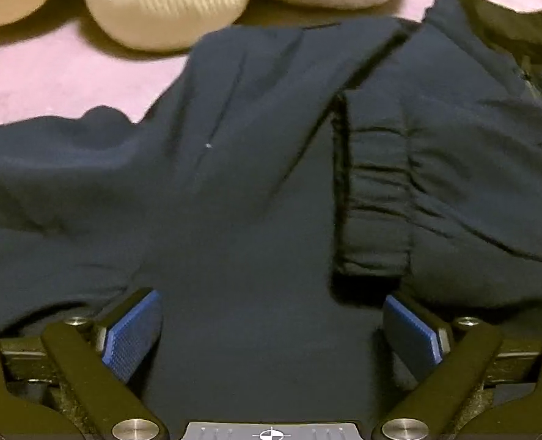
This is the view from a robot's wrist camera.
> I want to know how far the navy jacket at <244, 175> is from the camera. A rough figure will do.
The camera is 19 centimeters from the navy jacket at <244, 175>.
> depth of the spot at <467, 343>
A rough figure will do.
9 centimeters, roughly.
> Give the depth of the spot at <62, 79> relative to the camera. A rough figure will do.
It's roughly 32 centimeters from the lens.
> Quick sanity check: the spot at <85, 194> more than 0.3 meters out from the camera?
No
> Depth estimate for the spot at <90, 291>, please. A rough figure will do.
15 centimeters, roughly.
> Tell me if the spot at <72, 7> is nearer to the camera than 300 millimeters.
No
